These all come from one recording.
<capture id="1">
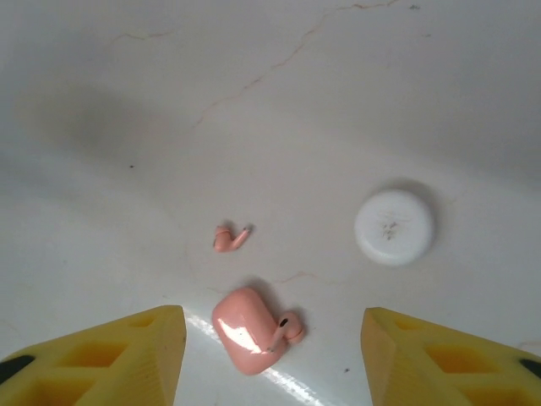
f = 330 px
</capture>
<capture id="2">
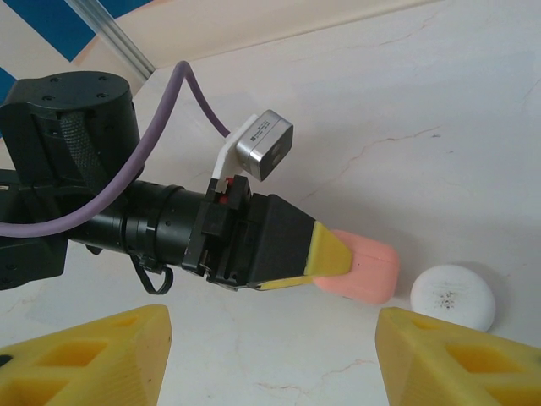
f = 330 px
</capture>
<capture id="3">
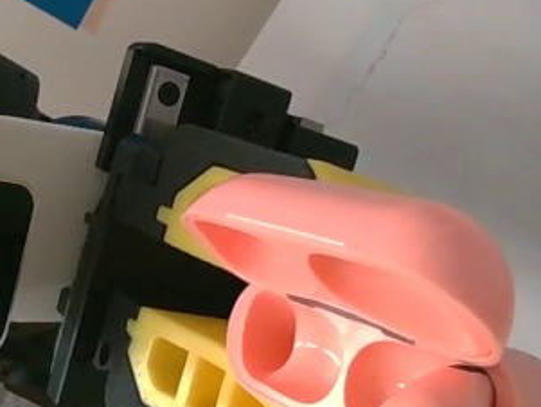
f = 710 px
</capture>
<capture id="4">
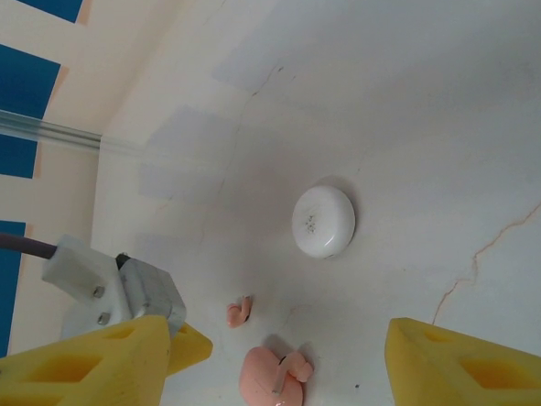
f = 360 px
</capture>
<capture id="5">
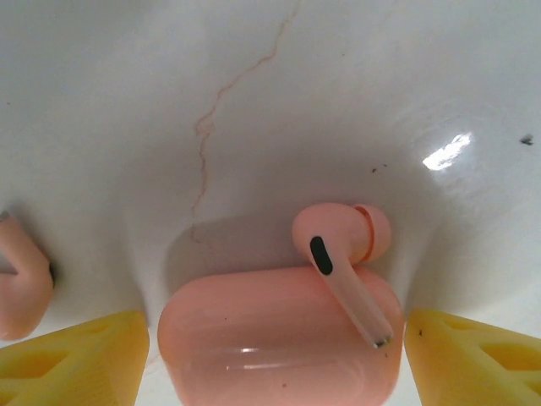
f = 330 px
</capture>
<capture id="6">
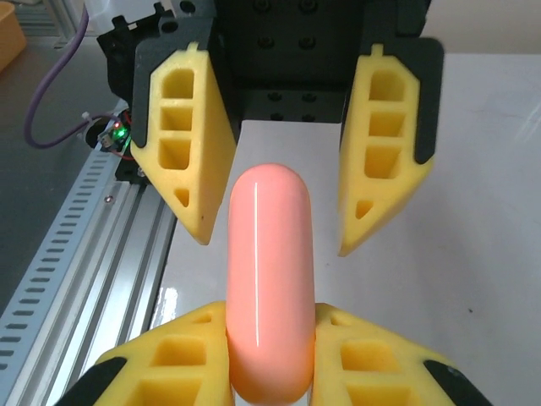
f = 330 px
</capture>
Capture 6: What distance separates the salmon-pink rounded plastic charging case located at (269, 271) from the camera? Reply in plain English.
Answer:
It's roughly 7.3 centimeters from the lens.
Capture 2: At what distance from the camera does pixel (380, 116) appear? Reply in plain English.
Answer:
That's 35.7 centimeters.
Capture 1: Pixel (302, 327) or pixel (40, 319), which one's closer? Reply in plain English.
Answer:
pixel (302, 327)
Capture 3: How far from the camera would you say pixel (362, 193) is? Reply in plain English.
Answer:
Approximately 10.2 centimeters.
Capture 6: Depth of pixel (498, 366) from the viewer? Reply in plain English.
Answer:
26.3 centimeters.
